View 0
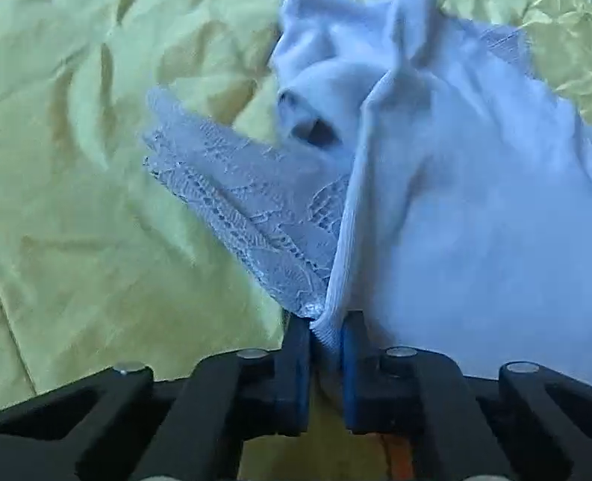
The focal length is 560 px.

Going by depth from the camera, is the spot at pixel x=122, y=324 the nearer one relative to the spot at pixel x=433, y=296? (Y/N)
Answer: Y
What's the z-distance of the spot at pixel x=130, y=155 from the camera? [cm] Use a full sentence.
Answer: The distance between the lens and the spot at pixel x=130, y=155 is 18 cm.
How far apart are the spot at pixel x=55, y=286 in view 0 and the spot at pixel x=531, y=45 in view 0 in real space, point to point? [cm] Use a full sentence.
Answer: The real-world distance between the spot at pixel x=55, y=286 in view 0 and the spot at pixel x=531, y=45 in view 0 is approximately 36 cm.
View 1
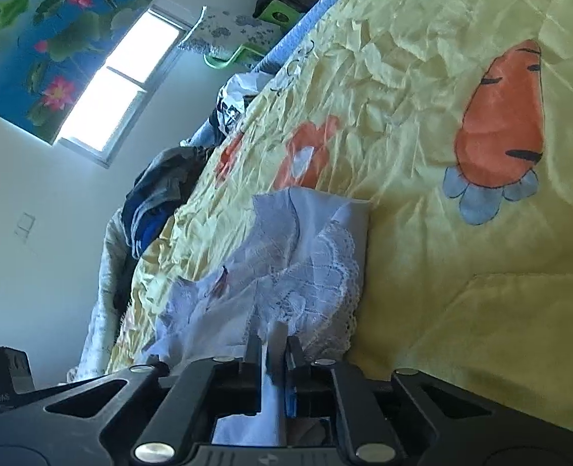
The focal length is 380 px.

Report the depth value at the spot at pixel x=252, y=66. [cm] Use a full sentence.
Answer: Looking through the camera, the spot at pixel x=252, y=66 is about 203 cm away.
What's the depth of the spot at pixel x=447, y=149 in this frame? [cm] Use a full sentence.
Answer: Seen from the camera, the spot at pixel x=447, y=149 lies at a depth of 16 cm.
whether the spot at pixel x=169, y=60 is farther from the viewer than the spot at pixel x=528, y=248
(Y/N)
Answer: Y
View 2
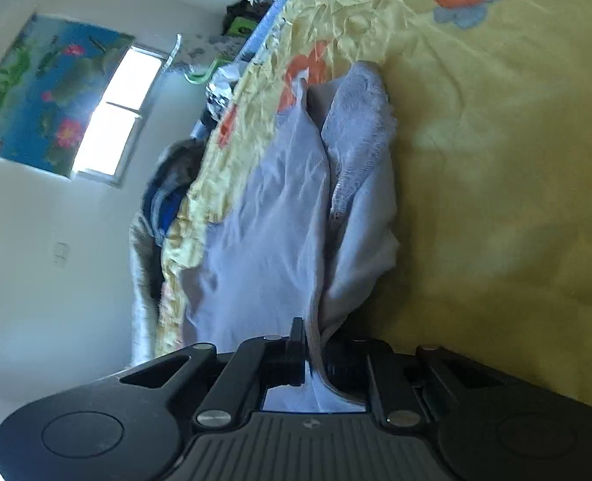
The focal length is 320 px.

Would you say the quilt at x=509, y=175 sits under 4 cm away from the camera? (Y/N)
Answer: N
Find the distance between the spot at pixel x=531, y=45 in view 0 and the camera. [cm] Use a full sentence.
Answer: The distance between the camera and the spot at pixel x=531, y=45 in view 0 comes out to 36 cm.
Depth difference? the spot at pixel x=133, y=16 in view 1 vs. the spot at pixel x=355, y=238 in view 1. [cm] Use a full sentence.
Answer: Along the optical axis, the spot at pixel x=133, y=16 in view 1 is offset behind the spot at pixel x=355, y=238 in view 1 by 189 cm.
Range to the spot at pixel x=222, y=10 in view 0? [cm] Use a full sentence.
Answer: Seen from the camera, the spot at pixel x=222, y=10 in view 0 lies at a depth of 23 cm.
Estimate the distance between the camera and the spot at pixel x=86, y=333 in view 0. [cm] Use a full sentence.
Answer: From the lens, the spot at pixel x=86, y=333 in view 0 is about 14 cm away.
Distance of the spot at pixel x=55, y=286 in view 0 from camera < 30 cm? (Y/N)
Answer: Y
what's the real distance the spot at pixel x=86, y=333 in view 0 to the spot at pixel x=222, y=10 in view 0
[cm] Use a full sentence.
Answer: Measured in 3D, the distance from the spot at pixel x=86, y=333 in view 0 to the spot at pixel x=222, y=10 in view 0 is 16 cm.
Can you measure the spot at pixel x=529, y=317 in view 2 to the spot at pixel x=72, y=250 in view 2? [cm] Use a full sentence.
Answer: As the crow flies, the spot at pixel x=529, y=317 in view 2 to the spot at pixel x=72, y=250 in view 2 is 234 cm.
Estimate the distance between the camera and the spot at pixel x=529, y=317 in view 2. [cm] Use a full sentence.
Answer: The camera depth at the spot at pixel x=529, y=317 in view 2 is 7 cm.
